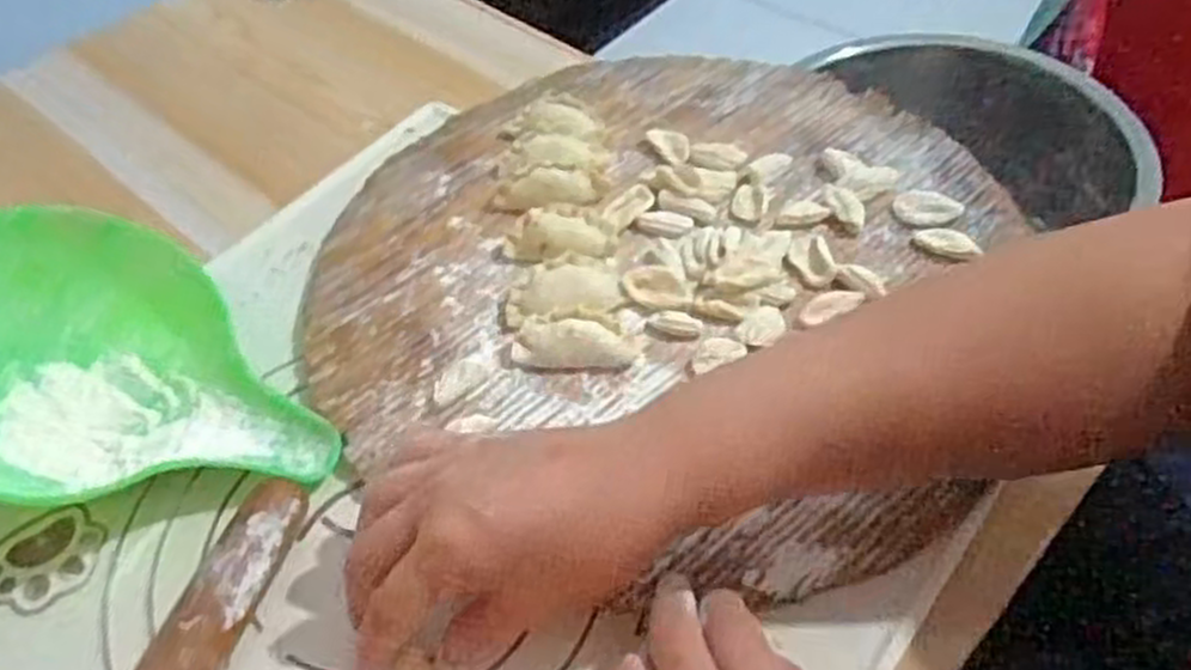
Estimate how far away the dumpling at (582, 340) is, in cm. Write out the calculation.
Opposite edges: (510, 351), (639, 351)
Actual size: about 6.1 cm
Size in pixels = 639 - 510 = 129 px
Focal length: about 960 px
Distance from the camera = focal length * actual size / size in pixels = 960 * 6.1 / 129 = 45.4 cm
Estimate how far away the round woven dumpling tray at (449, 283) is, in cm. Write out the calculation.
Opposite edges: (332, 228), (1032, 228)
Actual size: about 36.0 cm
Size in pixels = 1032 - 332 = 700 px
Distance from the camera = focal length * actual size / size in pixels = 960 * 36.0 / 700 = 49.4 cm
